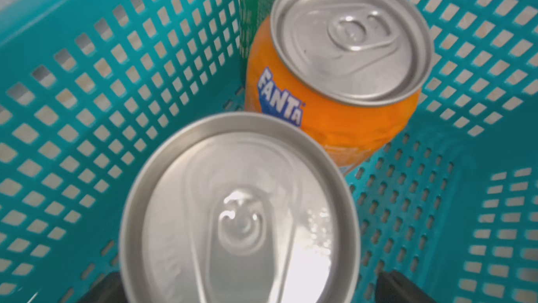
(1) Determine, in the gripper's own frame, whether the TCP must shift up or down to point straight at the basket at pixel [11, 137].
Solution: Up
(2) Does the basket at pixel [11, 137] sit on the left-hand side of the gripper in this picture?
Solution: Yes
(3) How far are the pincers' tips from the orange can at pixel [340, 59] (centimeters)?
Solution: 7.8 cm
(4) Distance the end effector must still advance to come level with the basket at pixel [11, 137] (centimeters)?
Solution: 3.4 cm
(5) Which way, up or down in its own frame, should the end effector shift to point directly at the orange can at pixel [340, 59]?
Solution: Up
